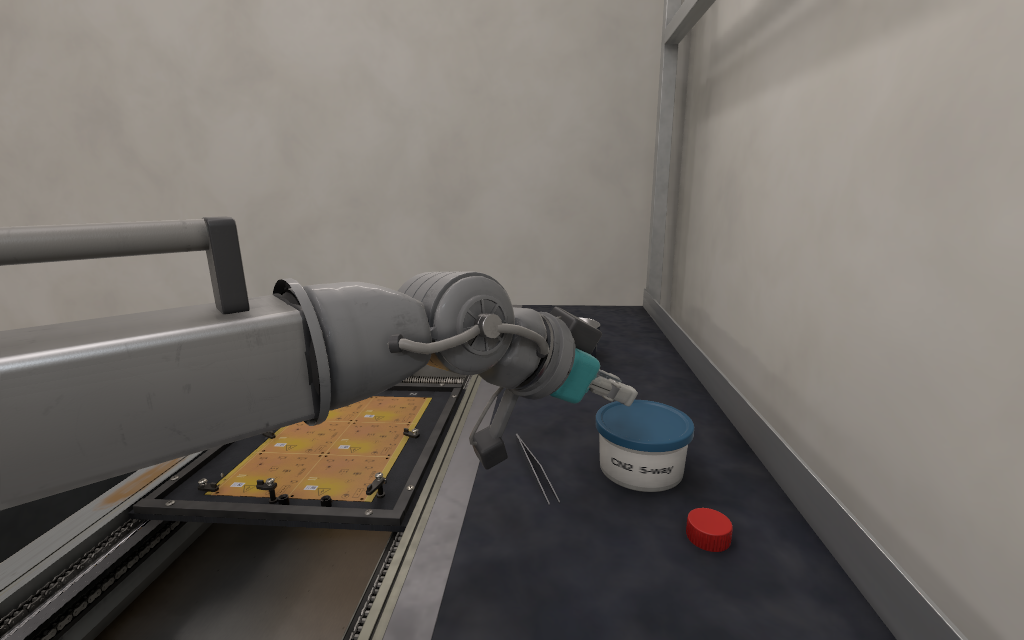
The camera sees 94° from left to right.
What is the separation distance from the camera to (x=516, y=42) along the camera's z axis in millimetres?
1164

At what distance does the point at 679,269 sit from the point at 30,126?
5.921 feet

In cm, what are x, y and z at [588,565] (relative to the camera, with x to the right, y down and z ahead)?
(5.8, 18.7, 36.4)

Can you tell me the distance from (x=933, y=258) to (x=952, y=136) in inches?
3.84

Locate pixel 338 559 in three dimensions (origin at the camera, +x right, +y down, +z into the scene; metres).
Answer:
(-0.203, 0.280, 0.558)

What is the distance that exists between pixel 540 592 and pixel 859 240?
0.469 metres

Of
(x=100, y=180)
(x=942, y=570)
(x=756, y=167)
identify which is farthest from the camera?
(x=100, y=180)

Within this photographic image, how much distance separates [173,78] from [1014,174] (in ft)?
5.359

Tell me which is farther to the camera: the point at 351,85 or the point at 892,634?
the point at 351,85

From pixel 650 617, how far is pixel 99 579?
46.3 cm

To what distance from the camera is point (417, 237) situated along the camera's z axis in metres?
1.311

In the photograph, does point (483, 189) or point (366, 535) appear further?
point (483, 189)

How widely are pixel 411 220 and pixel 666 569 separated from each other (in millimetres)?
1116

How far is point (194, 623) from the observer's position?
47.7 centimetres

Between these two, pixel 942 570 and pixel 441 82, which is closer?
pixel 942 570

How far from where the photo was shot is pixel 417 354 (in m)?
0.278

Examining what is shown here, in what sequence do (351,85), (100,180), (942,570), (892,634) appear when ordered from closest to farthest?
(892,634) → (942,570) → (351,85) → (100,180)

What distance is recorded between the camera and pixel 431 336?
0.942 feet

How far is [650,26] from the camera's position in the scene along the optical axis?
1.131 meters

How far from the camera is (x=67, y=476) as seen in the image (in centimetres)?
19.2

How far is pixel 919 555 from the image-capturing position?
0.414 metres

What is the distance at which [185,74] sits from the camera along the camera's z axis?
1.249m

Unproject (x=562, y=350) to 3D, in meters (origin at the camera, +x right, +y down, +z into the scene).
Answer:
(0.037, 0.023, 0.354)
